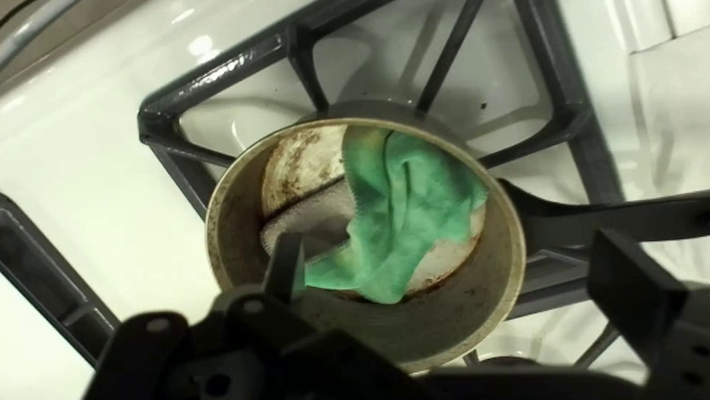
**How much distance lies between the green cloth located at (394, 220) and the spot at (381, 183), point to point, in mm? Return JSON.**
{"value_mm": 23}

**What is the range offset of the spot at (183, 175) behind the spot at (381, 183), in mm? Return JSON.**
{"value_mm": 82}

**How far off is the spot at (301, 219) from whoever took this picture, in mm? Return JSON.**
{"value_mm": 327}

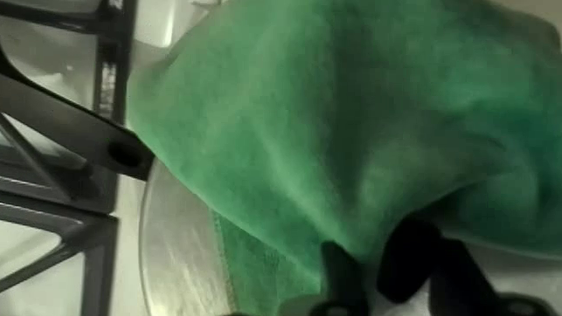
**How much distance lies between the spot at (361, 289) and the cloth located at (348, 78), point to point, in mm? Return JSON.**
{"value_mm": 53}

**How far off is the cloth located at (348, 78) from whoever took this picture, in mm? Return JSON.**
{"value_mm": 159}

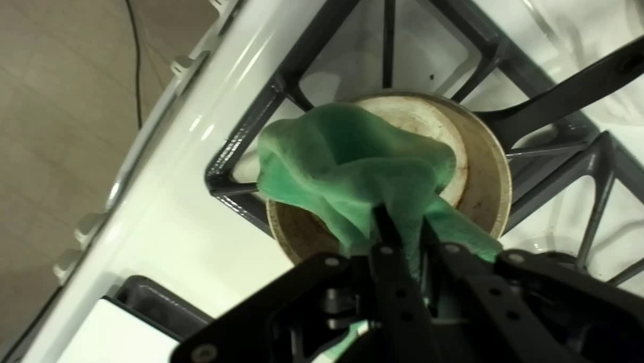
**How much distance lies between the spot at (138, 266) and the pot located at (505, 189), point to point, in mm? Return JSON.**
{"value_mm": 380}

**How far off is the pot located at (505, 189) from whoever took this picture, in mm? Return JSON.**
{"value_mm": 256}

